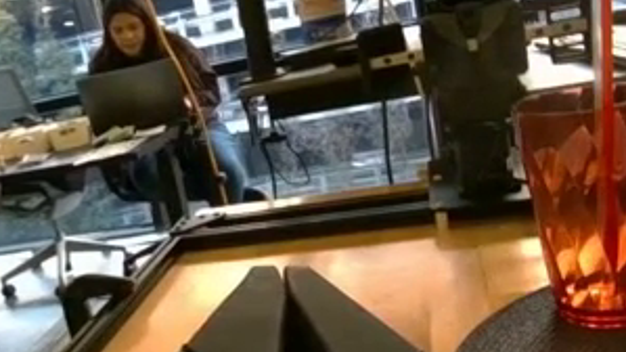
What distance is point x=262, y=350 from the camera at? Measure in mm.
About 74 mm.
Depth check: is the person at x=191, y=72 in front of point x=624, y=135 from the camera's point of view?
No.
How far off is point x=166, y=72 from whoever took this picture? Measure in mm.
Depth: 2376 mm.
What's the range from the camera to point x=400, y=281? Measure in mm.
That's 650 mm.
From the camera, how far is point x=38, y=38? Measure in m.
About 3.535 m from the camera.
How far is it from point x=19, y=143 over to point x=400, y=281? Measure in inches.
81.6 in
